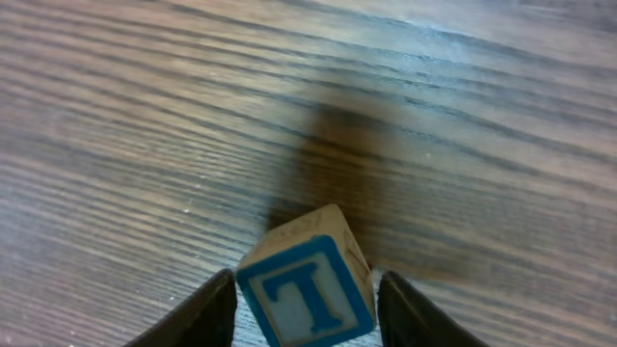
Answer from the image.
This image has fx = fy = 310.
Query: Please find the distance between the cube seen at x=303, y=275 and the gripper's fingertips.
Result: 15mm
